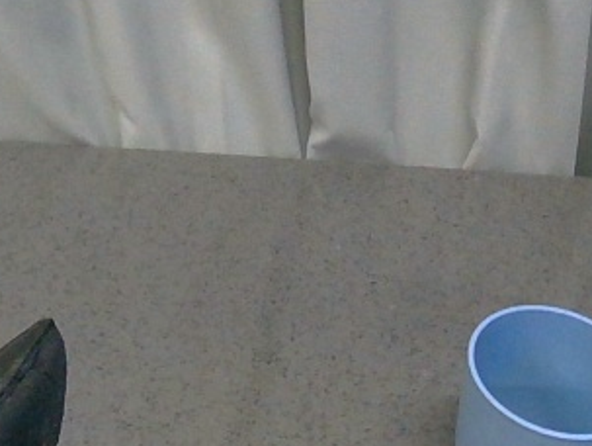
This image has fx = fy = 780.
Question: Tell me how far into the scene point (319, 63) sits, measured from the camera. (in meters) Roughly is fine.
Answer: 0.61 meters.

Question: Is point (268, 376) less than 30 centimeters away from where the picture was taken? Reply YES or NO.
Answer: NO.

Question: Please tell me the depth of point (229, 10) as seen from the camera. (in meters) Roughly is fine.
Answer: 0.60 meters.

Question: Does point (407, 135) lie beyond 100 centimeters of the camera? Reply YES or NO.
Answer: NO.

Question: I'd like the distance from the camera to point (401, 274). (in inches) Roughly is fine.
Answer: 22 inches.

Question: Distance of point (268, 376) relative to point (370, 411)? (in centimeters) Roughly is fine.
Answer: 7 centimeters.

